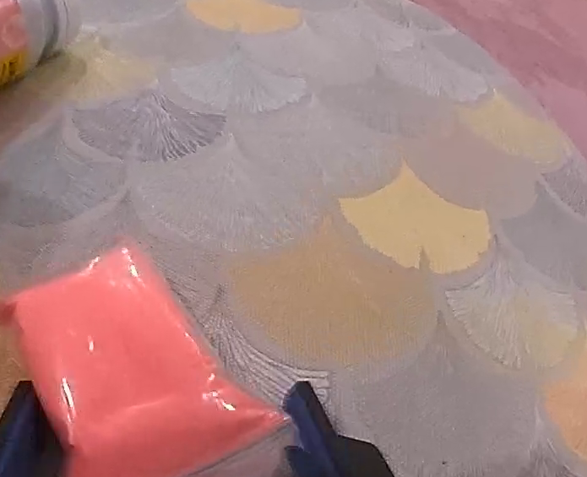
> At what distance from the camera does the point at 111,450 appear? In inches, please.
Maybe 3.6 inches.
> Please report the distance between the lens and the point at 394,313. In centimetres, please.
Estimated at 15.0 centimetres.
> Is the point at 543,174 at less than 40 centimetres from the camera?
yes
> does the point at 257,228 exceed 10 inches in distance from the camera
no
